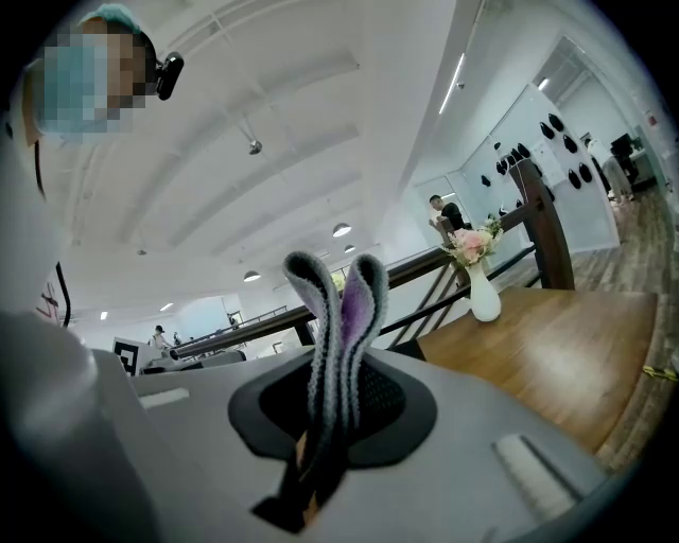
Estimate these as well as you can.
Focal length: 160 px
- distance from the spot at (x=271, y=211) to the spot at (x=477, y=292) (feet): 17.2
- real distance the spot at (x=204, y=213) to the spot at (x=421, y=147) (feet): 17.2
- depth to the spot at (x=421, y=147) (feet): 6.1
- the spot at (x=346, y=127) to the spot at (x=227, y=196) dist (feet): 11.1
